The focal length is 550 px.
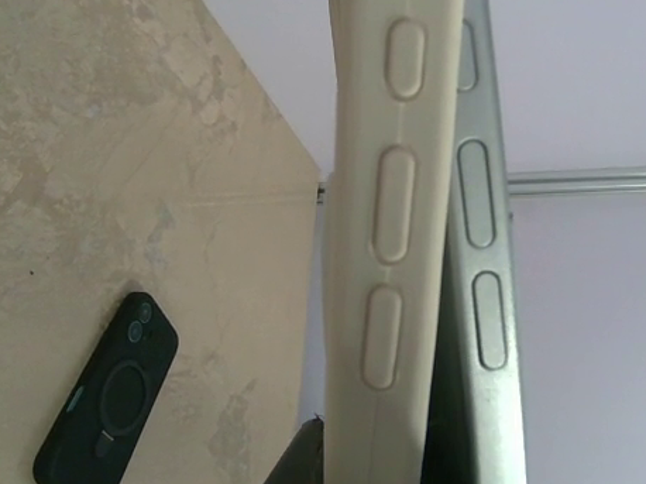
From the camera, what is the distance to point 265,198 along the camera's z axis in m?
0.689

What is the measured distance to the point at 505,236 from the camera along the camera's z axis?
6.2 cm

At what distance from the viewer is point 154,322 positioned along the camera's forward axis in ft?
1.463

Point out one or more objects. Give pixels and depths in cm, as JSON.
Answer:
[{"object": "soft cream phone case", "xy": [378, 239], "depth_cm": 5.6}]

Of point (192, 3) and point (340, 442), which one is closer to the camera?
point (340, 442)

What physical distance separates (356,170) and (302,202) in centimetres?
76.4

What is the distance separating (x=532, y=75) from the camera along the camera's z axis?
60.8cm

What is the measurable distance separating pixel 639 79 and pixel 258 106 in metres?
0.439

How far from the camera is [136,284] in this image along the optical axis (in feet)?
1.459

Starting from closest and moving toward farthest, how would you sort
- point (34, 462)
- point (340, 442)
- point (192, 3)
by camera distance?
point (340, 442), point (34, 462), point (192, 3)

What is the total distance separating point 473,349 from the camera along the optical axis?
0.061 metres

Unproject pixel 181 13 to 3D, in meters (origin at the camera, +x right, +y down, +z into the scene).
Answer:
(-0.130, -0.210, 0.518)

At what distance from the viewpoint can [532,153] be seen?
777 millimetres

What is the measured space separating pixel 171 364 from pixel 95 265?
11.3cm

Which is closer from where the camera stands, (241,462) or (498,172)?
(498,172)

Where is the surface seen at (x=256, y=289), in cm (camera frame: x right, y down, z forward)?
(-7.8, 5.7, 65.5)

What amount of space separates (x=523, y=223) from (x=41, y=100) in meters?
0.681

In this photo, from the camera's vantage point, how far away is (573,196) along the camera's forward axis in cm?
82.2
